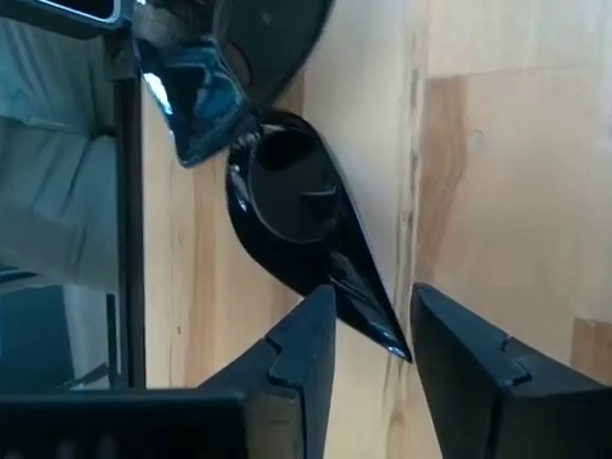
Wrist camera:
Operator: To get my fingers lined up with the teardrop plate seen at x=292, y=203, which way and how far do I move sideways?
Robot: left 25 mm
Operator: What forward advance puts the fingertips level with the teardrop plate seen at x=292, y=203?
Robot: 33 mm
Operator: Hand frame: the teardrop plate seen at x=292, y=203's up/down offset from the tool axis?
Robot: up 17 mm
